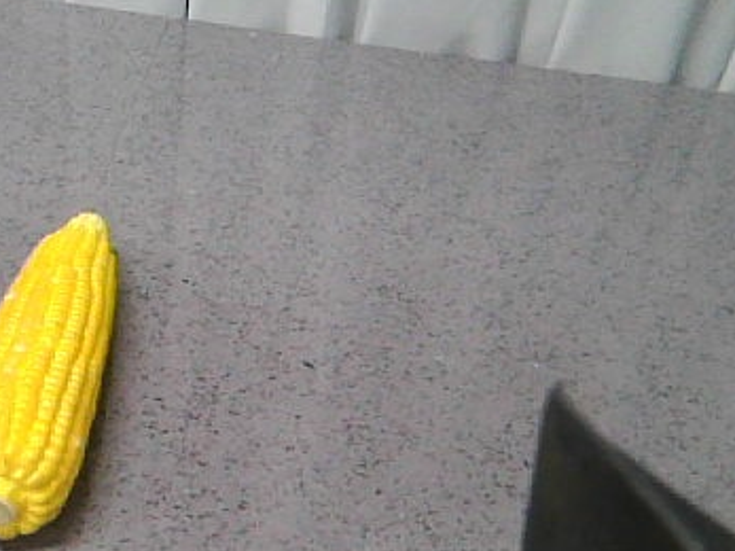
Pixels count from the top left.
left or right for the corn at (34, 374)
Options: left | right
left
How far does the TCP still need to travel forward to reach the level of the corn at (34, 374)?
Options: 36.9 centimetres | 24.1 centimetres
24.1 centimetres
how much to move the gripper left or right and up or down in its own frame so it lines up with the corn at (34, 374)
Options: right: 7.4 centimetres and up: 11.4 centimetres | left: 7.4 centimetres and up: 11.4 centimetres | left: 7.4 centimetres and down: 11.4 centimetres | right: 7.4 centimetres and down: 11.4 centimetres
left: 7.4 centimetres and down: 11.4 centimetres
